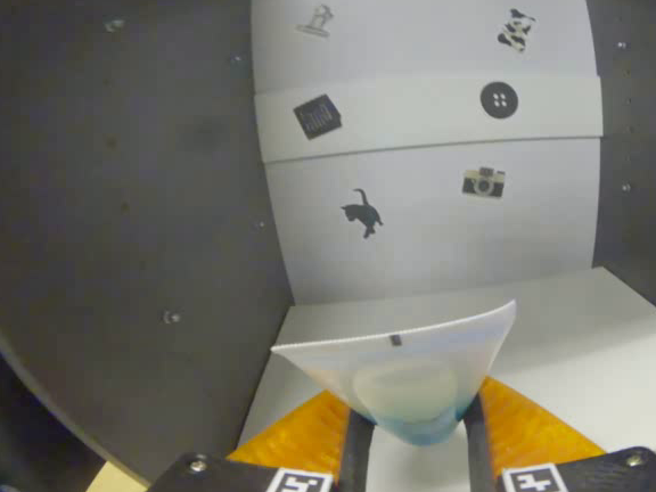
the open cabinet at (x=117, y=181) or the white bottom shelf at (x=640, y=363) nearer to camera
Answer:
The open cabinet.
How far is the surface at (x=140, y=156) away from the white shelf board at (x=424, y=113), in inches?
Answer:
10.0 in.
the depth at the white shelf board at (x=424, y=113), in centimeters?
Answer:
31.7 cm.
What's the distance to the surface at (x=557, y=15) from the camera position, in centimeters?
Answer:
26.1 cm.
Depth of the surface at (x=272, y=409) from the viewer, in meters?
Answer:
0.237 m.
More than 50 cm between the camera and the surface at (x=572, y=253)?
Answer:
No.
